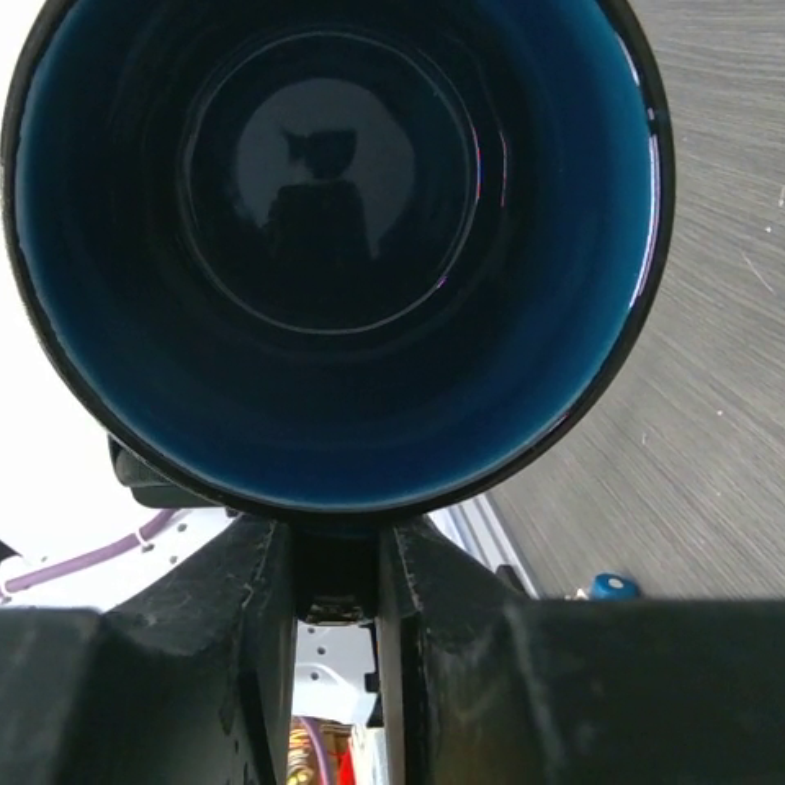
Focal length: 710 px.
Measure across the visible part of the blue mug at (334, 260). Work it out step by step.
Physical size ≈ 9.4 cm
Opposite edges: (12, 260), (664, 260)
Size in the image = 664 − 12 = 652 px
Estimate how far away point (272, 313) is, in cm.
14.4
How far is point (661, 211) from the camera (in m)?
0.101
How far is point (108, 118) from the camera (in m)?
0.112
